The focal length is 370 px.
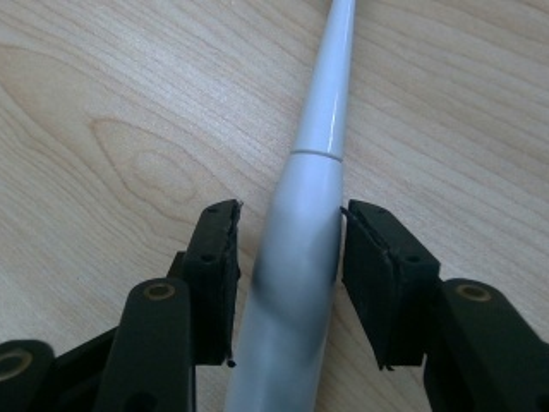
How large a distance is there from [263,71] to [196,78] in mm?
23

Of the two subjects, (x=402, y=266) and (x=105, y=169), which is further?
(x=105, y=169)

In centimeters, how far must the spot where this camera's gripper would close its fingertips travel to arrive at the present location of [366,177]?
3.2

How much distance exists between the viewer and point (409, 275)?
70 millimetres

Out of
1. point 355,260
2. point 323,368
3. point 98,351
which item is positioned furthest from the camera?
point 323,368

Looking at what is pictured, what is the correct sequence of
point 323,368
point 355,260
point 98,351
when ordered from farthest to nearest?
point 323,368
point 355,260
point 98,351

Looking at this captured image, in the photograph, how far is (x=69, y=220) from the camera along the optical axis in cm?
12.5

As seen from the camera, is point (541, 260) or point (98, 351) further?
point (541, 260)

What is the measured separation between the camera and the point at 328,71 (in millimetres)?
98

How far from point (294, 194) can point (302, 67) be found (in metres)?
0.06

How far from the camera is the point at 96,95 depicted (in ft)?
0.42

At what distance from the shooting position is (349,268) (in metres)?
0.09

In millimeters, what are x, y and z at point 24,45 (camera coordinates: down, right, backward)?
(-58, -91, -131)

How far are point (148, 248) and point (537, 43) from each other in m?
0.15

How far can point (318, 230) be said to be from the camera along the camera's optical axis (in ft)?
0.30

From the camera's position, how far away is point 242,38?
0.423ft

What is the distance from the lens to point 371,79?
12.6 cm

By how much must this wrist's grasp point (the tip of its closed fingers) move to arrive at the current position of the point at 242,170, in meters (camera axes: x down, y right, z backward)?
(-0.018, -0.015, -0.012)

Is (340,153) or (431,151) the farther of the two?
(431,151)

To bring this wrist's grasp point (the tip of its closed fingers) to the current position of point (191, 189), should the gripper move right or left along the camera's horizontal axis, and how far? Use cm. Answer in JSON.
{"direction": "left", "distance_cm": 3.3}

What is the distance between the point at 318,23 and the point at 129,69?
0.07 metres

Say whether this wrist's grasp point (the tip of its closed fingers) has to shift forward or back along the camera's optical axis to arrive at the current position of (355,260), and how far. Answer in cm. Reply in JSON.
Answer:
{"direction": "back", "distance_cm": 2.3}

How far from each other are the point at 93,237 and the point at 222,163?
0.05 metres

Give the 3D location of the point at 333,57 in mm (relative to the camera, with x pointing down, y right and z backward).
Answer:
(-39, 16, -99)

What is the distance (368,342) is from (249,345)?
0.05 m

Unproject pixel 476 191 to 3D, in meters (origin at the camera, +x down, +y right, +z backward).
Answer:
(-0.005, 0.065, -0.122)

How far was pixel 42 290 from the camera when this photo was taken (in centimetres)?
12.3
